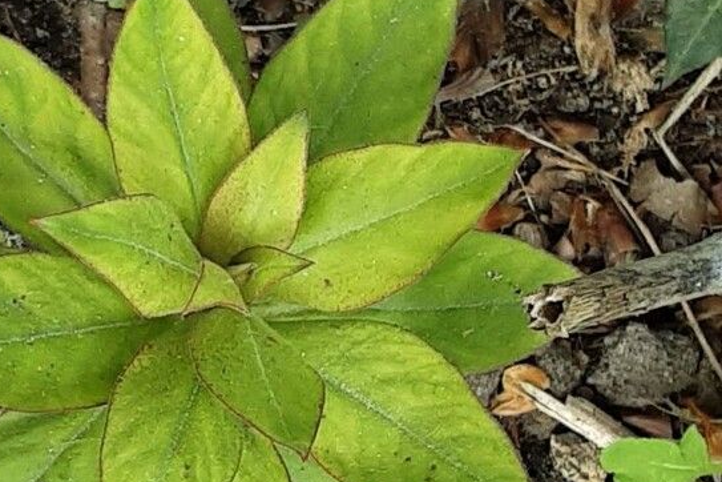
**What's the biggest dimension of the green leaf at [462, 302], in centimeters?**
About 6.8 centimeters

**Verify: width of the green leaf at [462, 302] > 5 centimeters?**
No

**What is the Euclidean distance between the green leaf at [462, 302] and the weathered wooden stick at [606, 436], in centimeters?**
About 9.3 centimeters

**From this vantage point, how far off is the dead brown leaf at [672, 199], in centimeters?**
About 49.6 centimeters

